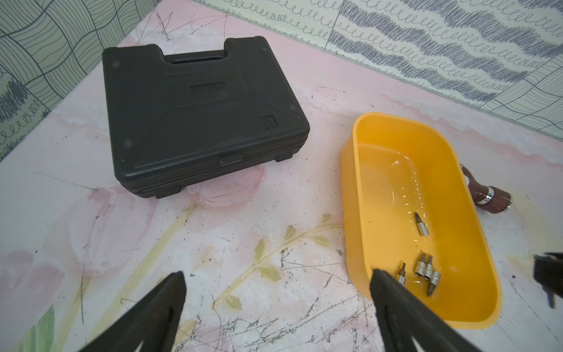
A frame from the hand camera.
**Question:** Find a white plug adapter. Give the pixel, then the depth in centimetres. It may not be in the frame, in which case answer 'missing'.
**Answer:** missing

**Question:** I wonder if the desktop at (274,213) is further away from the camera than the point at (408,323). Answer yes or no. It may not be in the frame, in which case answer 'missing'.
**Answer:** yes

